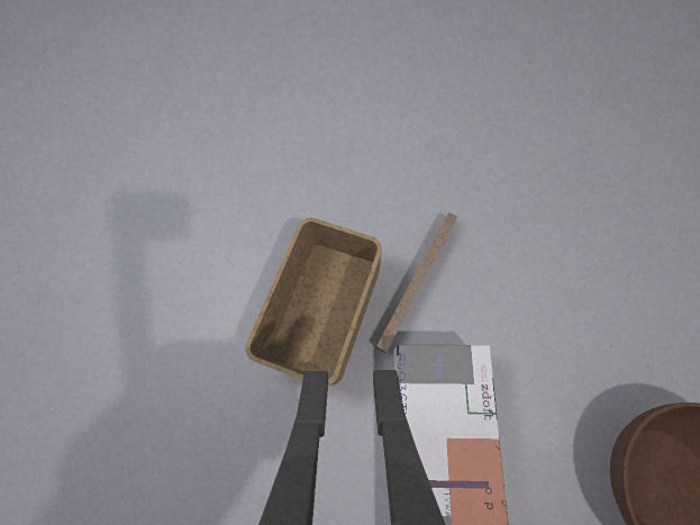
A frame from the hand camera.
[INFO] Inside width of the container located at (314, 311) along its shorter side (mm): 61
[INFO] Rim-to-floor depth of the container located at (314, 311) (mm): 53
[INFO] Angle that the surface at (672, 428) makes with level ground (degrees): 51
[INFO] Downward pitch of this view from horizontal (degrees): 72
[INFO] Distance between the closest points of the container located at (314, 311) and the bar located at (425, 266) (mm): 18
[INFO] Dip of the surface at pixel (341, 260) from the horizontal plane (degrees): 0
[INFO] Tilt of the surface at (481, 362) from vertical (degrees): 90
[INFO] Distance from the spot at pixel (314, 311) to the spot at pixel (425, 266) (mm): 102
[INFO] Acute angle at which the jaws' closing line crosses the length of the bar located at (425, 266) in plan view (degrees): 60
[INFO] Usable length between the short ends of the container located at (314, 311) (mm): 106
